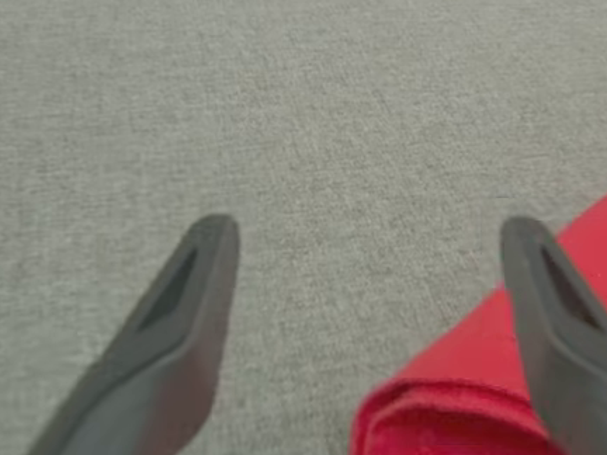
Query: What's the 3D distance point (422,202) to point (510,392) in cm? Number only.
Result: 7
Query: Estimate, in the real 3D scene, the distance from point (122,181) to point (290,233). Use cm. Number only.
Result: 5
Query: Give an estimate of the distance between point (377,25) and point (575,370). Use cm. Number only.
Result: 21
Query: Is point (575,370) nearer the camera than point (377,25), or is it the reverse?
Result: point (575,370)
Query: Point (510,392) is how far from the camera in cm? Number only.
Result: 13
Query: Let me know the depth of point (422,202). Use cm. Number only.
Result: 19
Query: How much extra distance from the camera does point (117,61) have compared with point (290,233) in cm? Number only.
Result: 6
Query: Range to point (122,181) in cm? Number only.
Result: 19
